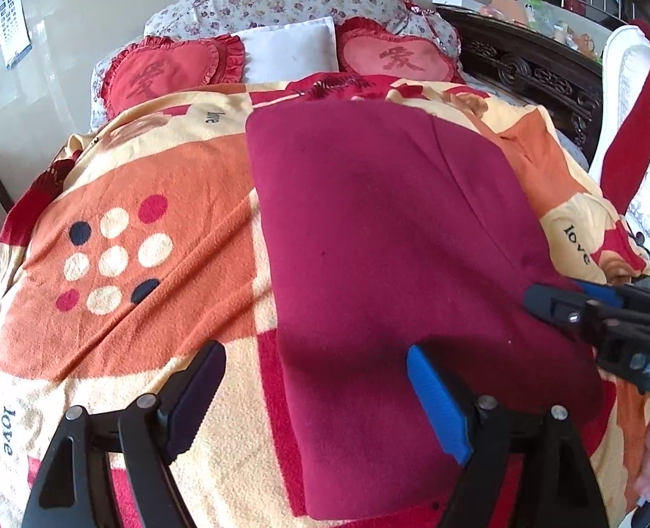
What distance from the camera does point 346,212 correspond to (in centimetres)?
14.1

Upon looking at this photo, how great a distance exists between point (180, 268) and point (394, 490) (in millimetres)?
205

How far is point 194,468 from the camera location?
0.122 meters

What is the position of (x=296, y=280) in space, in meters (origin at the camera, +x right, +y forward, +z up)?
(-0.014, 0.136, -0.008)

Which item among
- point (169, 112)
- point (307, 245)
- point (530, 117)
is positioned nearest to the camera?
point (307, 245)

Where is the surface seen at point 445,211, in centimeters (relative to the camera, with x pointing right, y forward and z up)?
(7.0, 14.9, 3.1)

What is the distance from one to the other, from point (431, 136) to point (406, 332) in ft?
0.445

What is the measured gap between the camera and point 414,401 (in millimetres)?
105

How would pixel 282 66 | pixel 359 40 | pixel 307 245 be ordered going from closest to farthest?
pixel 307 245
pixel 282 66
pixel 359 40

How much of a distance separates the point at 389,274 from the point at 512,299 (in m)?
0.081

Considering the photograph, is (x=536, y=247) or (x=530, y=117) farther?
(x=530, y=117)

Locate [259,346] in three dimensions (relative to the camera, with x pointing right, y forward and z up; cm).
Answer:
(-4.3, 17.6, -5.5)

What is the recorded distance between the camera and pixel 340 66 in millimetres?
684

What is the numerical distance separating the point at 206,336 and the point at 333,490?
0.422ft

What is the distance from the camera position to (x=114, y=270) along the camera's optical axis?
20.6cm

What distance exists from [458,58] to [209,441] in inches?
51.33

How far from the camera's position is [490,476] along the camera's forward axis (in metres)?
0.041

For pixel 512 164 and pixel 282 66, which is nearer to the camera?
pixel 512 164

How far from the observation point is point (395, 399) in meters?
0.107

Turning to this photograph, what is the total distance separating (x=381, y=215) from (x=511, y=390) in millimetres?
116

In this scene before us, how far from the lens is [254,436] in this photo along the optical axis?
139mm

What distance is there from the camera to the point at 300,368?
12.0 cm

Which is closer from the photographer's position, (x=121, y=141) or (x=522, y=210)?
(x=522, y=210)
